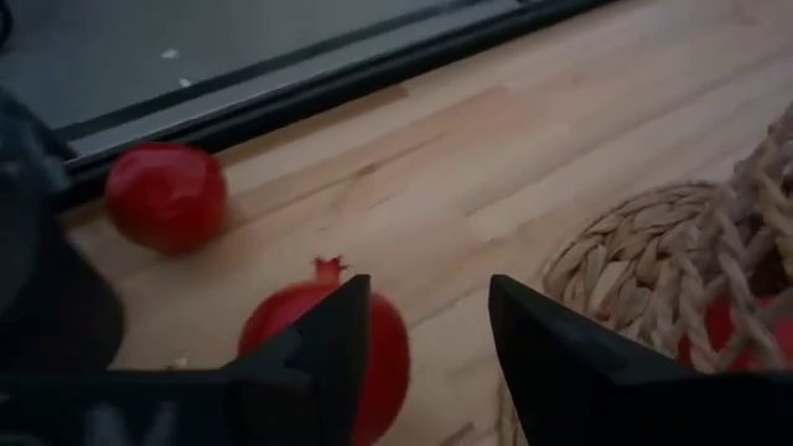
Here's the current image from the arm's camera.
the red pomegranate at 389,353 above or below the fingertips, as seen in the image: below
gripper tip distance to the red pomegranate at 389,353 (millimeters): 71
